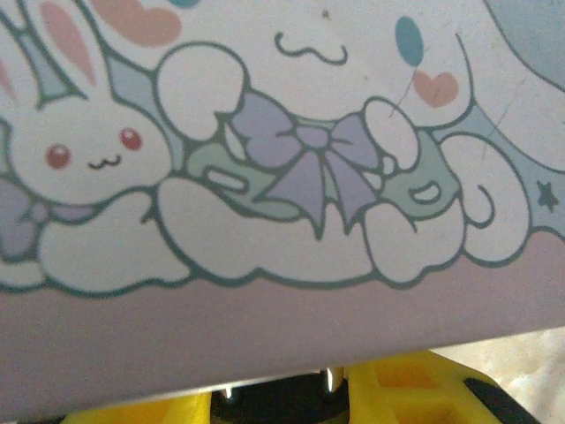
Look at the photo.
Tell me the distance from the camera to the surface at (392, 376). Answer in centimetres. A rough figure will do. 7 cm
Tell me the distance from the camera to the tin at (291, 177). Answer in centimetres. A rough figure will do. 7 cm
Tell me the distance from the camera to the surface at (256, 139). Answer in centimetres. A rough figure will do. 6 cm
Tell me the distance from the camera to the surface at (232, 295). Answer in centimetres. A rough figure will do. 6 cm
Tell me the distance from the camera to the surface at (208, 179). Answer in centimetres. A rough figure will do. 6 cm
